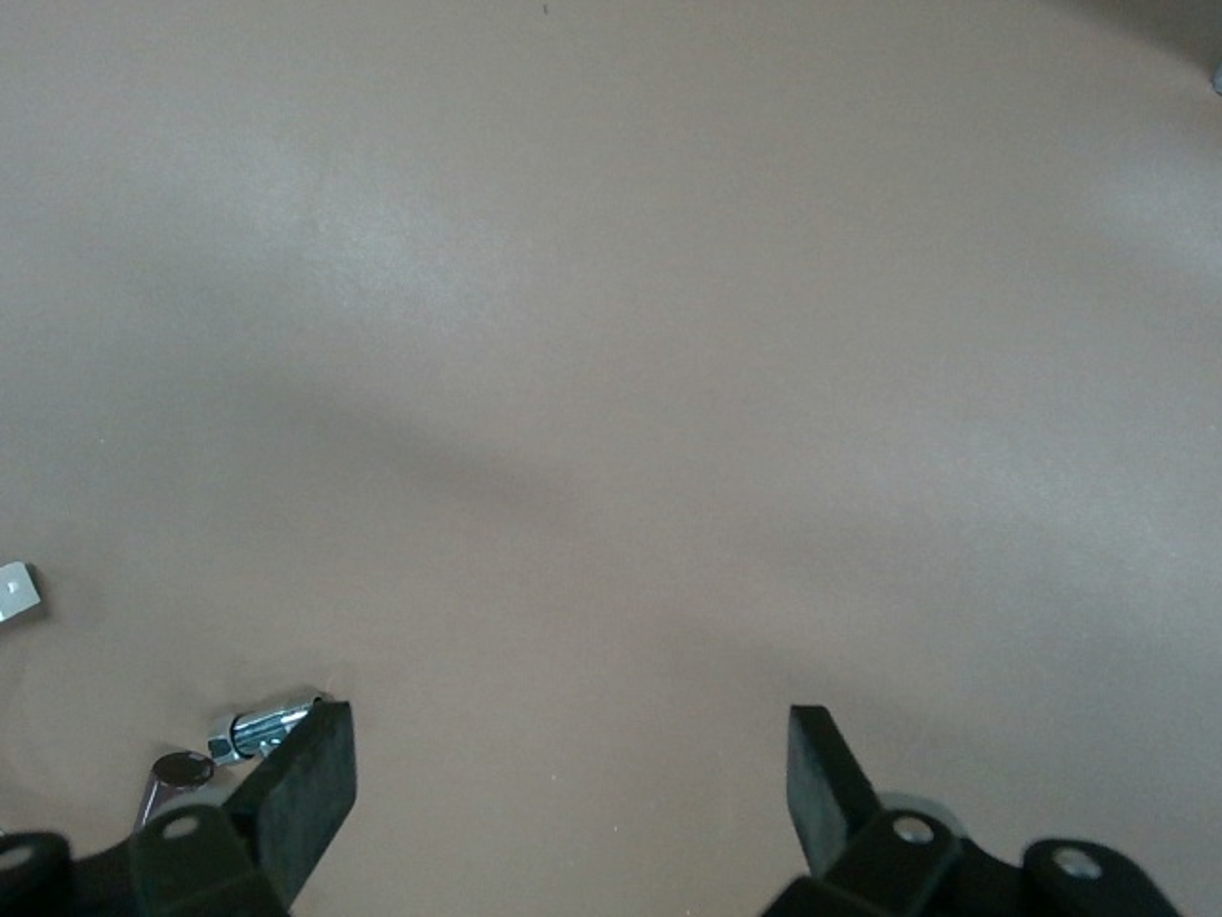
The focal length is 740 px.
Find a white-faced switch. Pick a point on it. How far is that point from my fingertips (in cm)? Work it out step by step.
Where the fingertips would meet: pixel (570, 746), depth ≈ 16.4 cm
White-faced switch: pixel (20, 597), depth ≈ 39.4 cm
Forward = object depth − fingertip depth = 39.4 − 16.4 = 23.0 cm
Right of the fingertips ≈ -31.1 cm
Down from the fingertips ≈ 0.8 cm
Distance = √(forward² + right² + down²) = √(23.0² + (-31.1)² + 0.8²) = 38.7 cm
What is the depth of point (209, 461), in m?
0.388
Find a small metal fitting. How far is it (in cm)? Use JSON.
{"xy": [239, 736], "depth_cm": 37.9}
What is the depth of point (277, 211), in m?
0.372
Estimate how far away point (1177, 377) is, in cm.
34.5
